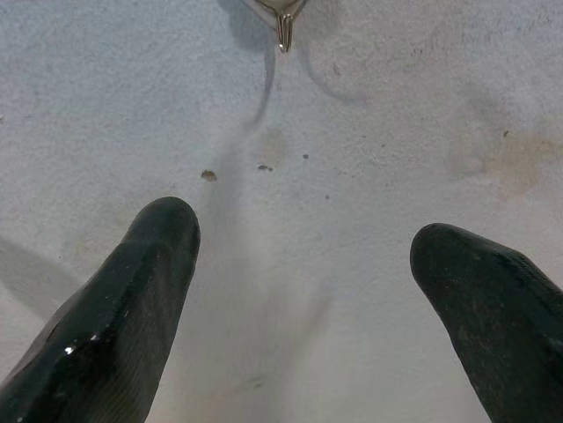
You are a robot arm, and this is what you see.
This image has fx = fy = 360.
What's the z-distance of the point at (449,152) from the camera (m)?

0.245

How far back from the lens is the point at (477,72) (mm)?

225

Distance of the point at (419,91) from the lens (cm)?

22.1

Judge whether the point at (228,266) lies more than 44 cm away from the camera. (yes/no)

No.

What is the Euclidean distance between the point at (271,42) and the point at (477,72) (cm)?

13.6

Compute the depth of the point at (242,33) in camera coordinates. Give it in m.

0.186

